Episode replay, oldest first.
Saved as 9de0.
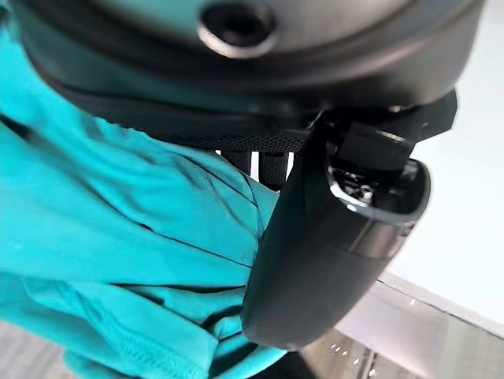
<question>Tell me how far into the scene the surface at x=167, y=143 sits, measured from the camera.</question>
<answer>0.090 m from the camera.</answer>
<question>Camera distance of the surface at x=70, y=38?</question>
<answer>Somewhere near 0.047 m.</answer>
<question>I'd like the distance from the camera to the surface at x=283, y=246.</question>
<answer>It's roughly 0.078 m from the lens.</answer>
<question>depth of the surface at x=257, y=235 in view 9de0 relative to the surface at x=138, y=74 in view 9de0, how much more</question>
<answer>0.048 m.</answer>
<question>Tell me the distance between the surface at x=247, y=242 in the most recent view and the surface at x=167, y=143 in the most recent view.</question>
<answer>Straight line: 0.050 m.</answer>
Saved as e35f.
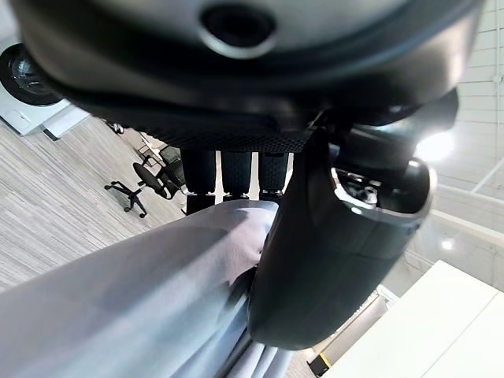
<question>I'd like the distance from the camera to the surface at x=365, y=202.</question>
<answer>Roughly 0.071 m.</answer>
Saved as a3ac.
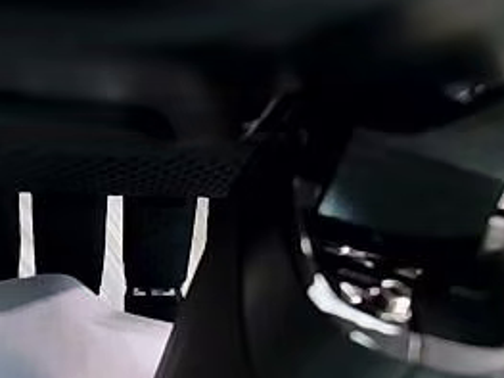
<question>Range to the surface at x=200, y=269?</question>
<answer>0.078 m or so.</answer>
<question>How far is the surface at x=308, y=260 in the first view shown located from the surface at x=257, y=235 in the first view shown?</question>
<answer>Straight line: 0.031 m.</answer>
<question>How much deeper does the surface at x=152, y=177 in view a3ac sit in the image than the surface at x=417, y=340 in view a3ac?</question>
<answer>Looks like 0.034 m.</answer>
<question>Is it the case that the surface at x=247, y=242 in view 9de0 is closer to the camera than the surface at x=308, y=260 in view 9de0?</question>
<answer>No.</answer>
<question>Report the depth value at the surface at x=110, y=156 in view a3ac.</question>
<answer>About 0.087 m.</answer>
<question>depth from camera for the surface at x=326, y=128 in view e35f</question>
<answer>Depth: 0.073 m.</answer>
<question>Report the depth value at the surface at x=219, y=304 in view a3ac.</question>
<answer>Around 0.077 m.</answer>
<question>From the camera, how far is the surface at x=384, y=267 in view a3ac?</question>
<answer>Approximately 0.078 m.</answer>
